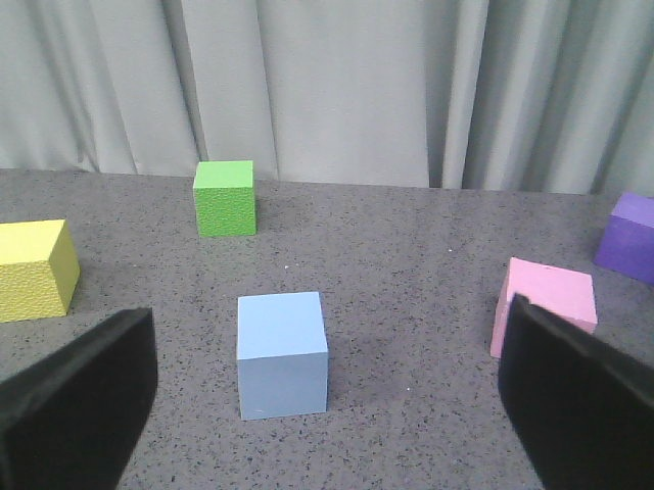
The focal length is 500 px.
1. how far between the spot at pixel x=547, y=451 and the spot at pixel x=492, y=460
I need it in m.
Approximately 0.282 m.
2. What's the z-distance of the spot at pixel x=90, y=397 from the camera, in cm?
The camera is 7.4 cm from the spot at pixel x=90, y=397.
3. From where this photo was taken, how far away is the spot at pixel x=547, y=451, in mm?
It's roughly 84 mm from the lens.
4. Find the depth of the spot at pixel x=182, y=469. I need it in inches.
Depth: 12.6 in.
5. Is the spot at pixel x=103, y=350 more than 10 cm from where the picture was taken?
No
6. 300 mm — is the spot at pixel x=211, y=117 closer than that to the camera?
No
